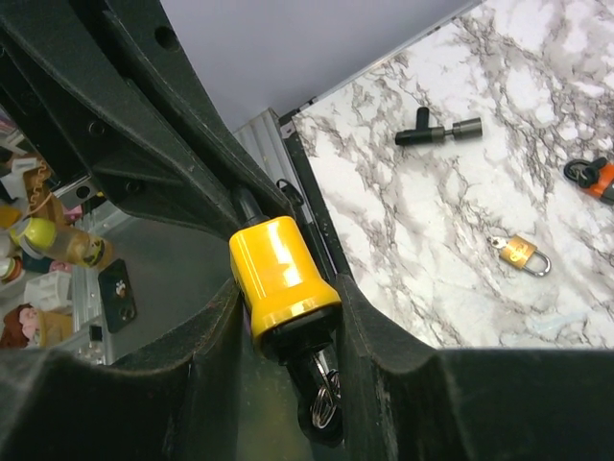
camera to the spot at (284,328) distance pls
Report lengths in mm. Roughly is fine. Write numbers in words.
One hundred ten millimetres
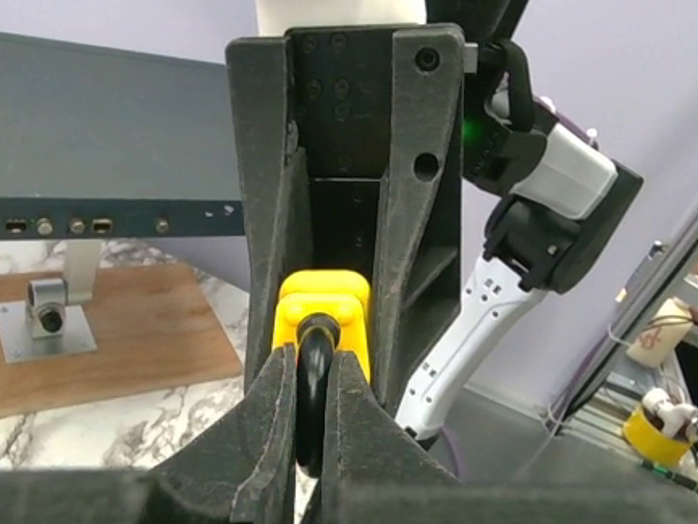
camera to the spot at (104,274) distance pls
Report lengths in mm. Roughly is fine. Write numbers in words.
Eight hundred seventy millimetres
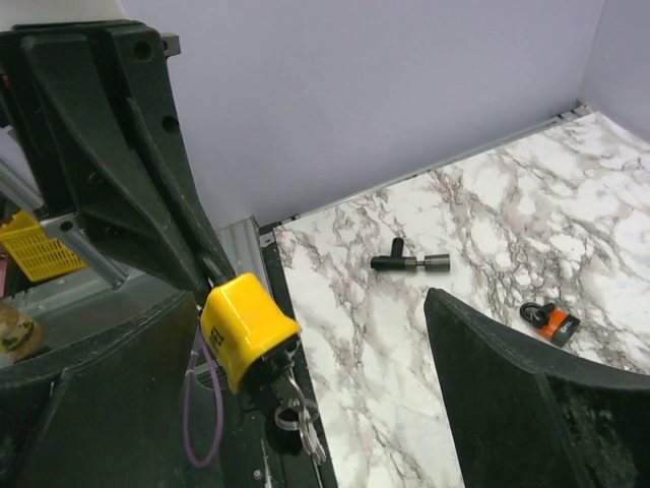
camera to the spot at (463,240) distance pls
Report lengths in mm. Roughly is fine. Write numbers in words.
Six hundred eighty-four millimetres
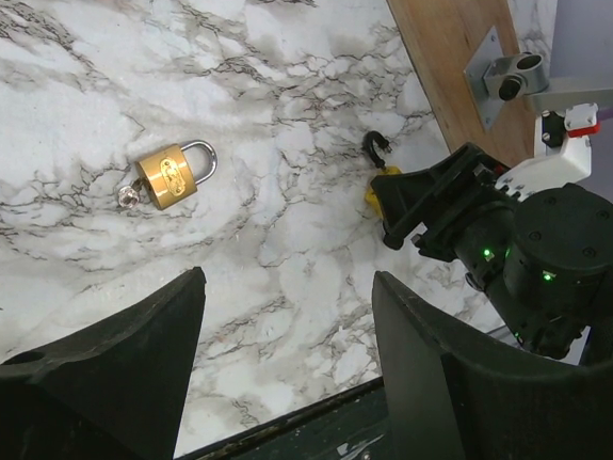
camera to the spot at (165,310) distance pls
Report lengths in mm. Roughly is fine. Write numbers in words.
One hundred five millimetres
